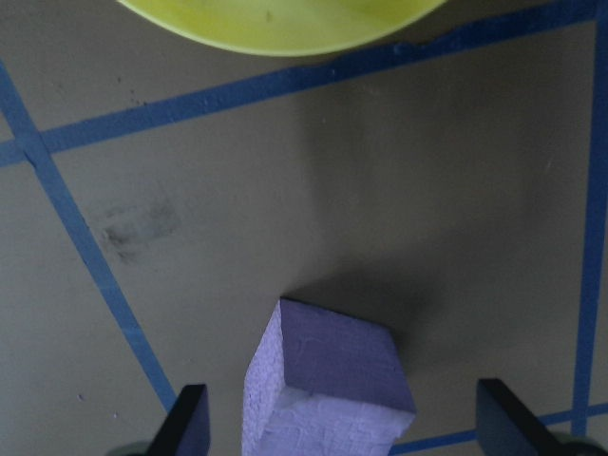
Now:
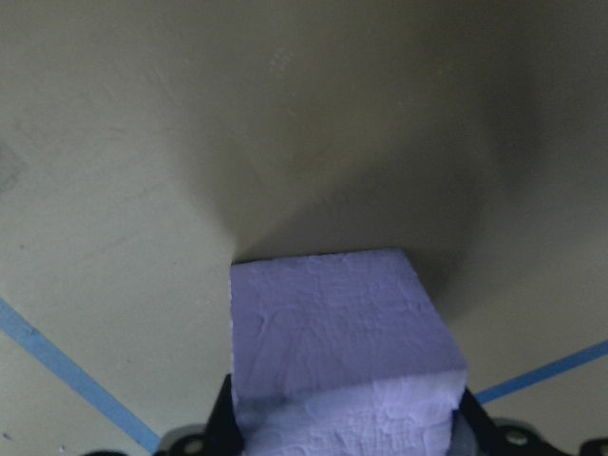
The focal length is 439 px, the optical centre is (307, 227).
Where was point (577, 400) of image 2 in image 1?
out of view
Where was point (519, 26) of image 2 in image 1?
[499, 211]
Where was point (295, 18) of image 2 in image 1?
[371, 181]
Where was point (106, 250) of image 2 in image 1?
[208, 285]
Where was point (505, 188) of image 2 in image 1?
[473, 301]
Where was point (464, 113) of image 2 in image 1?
[456, 252]
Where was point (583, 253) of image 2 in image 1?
[517, 354]
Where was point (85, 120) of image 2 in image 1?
[228, 207]
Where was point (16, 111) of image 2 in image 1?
[189, 194]
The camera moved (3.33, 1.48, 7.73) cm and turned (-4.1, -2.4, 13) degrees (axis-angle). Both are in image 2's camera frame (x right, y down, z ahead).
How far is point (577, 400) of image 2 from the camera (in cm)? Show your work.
Match in image 1: out of view, so can't triangulate
Depth by eye: about 22.5 cm
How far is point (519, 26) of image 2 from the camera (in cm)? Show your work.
Match in image 1: (499, 211)
Lens distortion: small
Without the rotation = (499, 211) rotated by (4.1, 2.4, -13) degrees = (511, 133)
Disparity in y = 133 - 26 = 107 px
Pixels from centre = 133 - 227 = -94 px
Depth = (focal length * move down - pixels from centre * move ahead) / disparity = (439 * 1.48 - (-94) * 7.73) / 107 = (649.72 - (-726.62)) / 107 = 1376.34 / 107 = 12.9 cm
